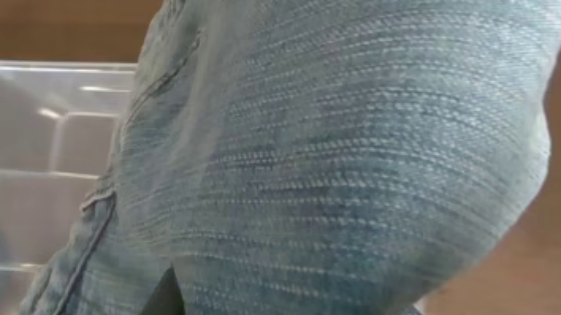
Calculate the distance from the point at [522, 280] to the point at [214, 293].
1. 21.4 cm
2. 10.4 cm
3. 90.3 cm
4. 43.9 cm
4
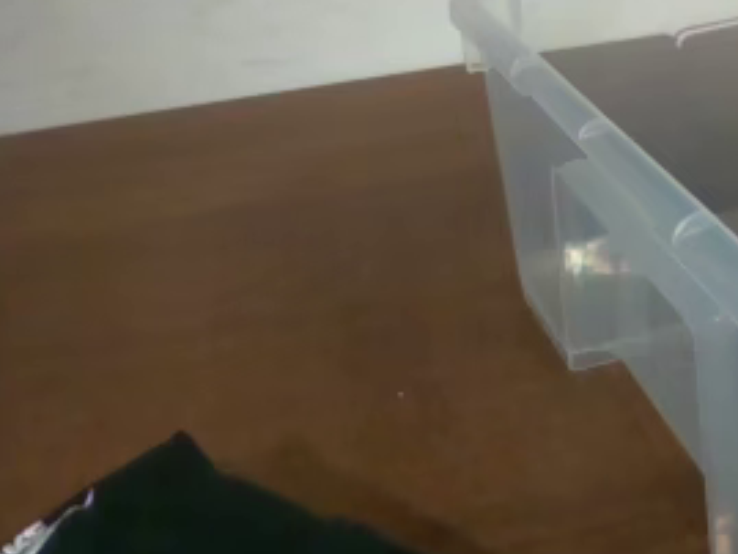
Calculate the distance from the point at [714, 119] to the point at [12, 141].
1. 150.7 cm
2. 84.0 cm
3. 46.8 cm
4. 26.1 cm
3
